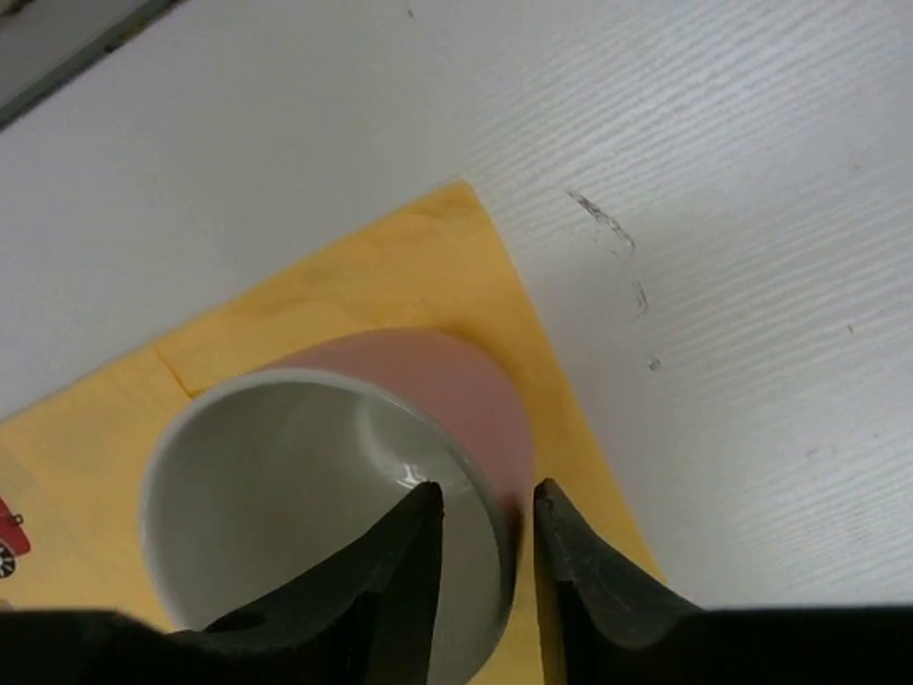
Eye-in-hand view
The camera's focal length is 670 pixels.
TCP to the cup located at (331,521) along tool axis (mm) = 20
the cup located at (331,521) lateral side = left
